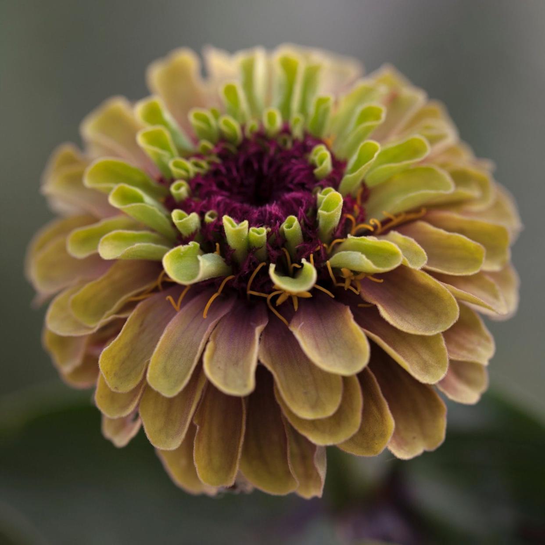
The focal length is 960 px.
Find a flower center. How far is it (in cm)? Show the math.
Pixel: (259, 180)
Opposite edges: (177, 206), (342, 165)
Size in the image = sqrt((342 - 177)^2 + (206 - 165)^2) = 170 px
Actual size: about 2.6 cm
Depth = focal length * actual size / size in the image = 960 * 2.6 / 170 = 14.7 cm
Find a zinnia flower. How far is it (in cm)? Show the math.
Pixel: (271, 267)
Opposite edges: (27, 263), (511, 267)
Size in the image = sqrt((511 - 27)^2 + (267 - 263)^2) = 484 px
Actual size: about 6.9 cm
Depth = focal length * actual size / size in the image = 960 * 6.9 / 484 = 13.7 cm
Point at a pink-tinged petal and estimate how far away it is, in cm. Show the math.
Pixel: (266, 441)
Opposite edges: (258, 366), (273, 493)
Size in the image = sqrt((273 - 258)^2 + (493 - 366)^2) = 128 px
Actual size: about 1.7 cm
Depth = focal length * actual size / size in the image = 960 * 1.7 / 128 = 12.8 cm
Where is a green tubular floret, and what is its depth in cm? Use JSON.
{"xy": [193, 265], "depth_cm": 13.0}
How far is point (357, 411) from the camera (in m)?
0.123
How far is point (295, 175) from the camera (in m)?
0.142
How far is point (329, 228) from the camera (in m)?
0.132
